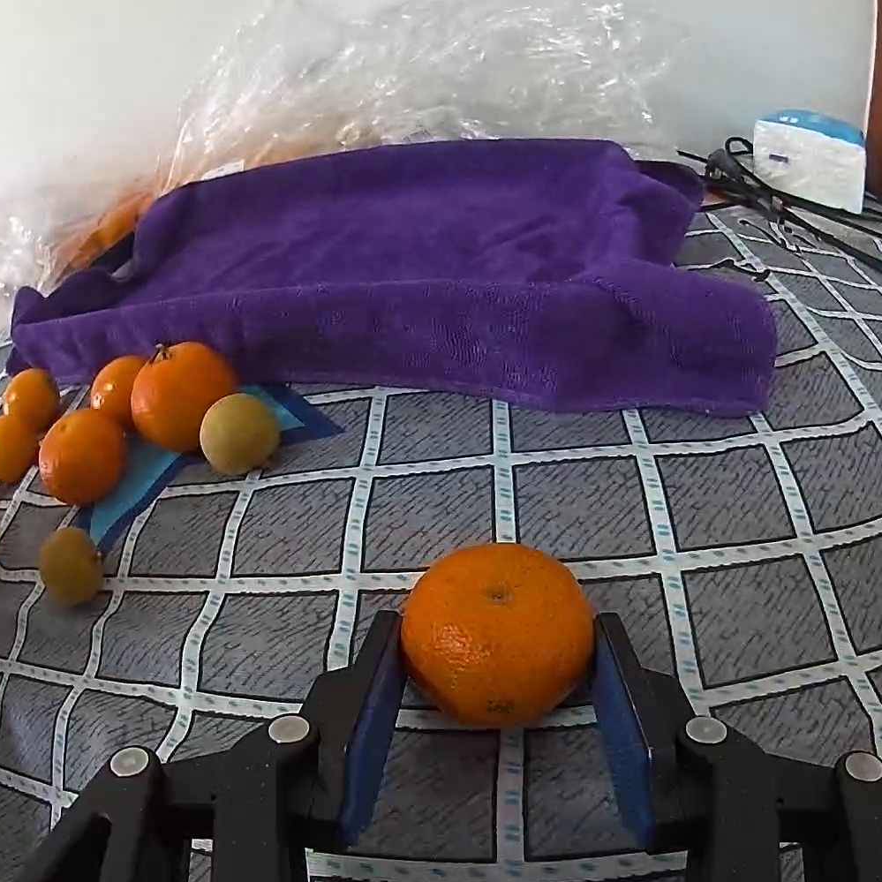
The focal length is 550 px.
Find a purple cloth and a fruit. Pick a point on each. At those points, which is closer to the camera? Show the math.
Purple cloth: at (528, 327), depth ~ 16.5 cm
Fruit: at (498, 621), depth ~ 10.1 cm
Compare the depths: 10.1 < 16.5
Closer: fruit
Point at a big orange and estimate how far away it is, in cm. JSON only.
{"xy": [81, 450], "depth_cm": 15.7}
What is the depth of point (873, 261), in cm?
25.0
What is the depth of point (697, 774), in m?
0.068
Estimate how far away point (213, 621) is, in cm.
13.3
